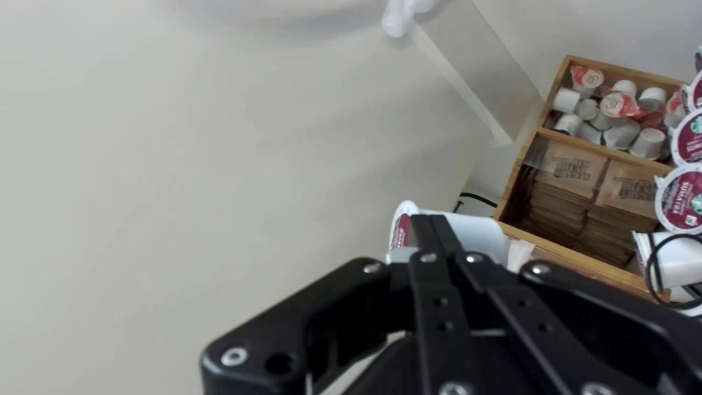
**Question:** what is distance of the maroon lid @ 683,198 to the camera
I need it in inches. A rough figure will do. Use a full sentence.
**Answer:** The distance between the camera and the maroon lid @ 683,198 comes out to 12 inches.

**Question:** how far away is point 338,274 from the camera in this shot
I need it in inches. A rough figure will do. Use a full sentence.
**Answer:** The z-distance from the camera to point 338,274 is 5 inches.

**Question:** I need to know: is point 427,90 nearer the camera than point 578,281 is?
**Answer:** no

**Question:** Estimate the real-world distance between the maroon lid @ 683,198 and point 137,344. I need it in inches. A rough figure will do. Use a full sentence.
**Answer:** The estimated distance from point 137,344 to the maroon lid @ 683,198 is 18 inches.

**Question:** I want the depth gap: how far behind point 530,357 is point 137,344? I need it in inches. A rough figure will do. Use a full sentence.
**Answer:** Measured from the camera, point 137,344 sits behind point 530,357 by 10 inches.

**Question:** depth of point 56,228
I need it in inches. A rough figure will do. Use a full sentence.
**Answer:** In camera coordinates, point 56,228 has a depth of 12 inches.

